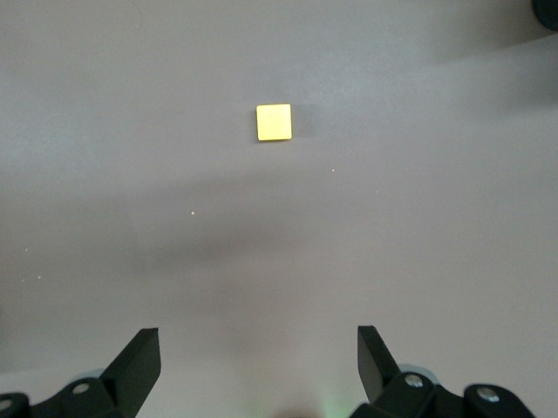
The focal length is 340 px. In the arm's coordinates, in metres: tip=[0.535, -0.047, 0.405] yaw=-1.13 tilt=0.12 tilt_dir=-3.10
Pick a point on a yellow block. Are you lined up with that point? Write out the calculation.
Yellow block: at (273, 121)
Where the gripper would land: (283, 191)
Gap right in the image ~ -0.011 m
Gap up in the image ~ 0.112 m
Image right, in the arm's axes = (cos(yaw), sin(yaw)) = (cos(-1.13), sin(-1.13)) = (0.427, -0.904)
Image up, in the arm's axes = (-sin(yaw), cos(yaw)) = (0.904, 0.427)
Move = gap right * image right + gap up * image up = -0.011 * (0.427, -0.904) + 0.112 * (0.904, 0.427) = (0.097, 0.058) m
New position = tip + move = (0.535, -0.047) + (0.097, 0.058) = (0.632, 0.011) m
Length of the move = sqrt(0.097**2 + 0.058**2) = 0.113 m
Lined up (within 0.02 m)? 0.113 >= 0.02, so no
